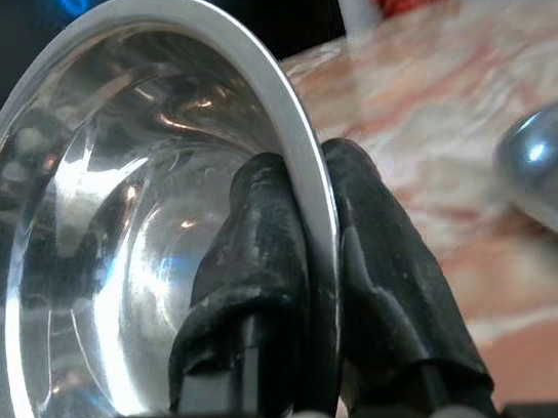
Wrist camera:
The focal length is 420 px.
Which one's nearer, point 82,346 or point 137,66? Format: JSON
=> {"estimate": "point 137,66"}
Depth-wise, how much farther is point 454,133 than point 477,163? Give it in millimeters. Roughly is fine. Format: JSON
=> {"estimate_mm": 52}
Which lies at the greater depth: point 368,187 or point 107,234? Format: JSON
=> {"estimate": "point 107,234"}
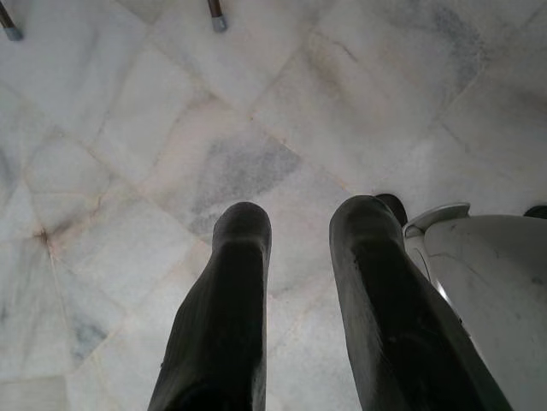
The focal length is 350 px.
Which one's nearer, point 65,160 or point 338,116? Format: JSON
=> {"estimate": "point 338,116"}
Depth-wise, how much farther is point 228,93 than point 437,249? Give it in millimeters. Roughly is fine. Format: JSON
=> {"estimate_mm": 389}
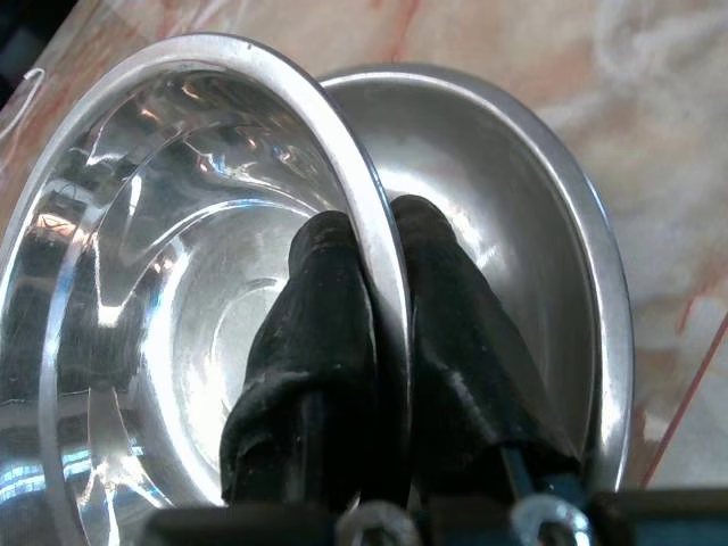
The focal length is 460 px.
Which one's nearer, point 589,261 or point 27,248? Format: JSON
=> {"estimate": "point 589,261"}
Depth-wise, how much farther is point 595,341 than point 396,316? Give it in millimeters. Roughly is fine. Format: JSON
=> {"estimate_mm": 24}
